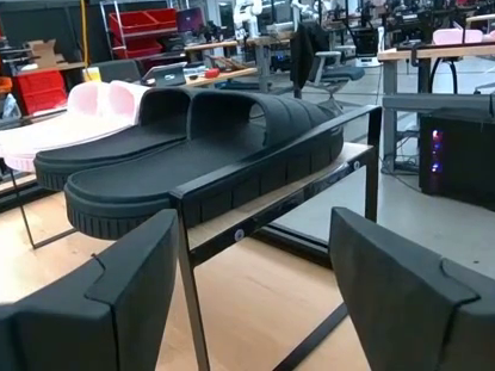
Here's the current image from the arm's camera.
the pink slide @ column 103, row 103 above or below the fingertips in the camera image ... above
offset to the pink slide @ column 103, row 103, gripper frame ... 14.6cm to the left, then 4.4cm down, then 36.2cm forward
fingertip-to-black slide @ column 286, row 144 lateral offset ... 3.5cm to the right
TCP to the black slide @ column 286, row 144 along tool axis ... 13.9cm
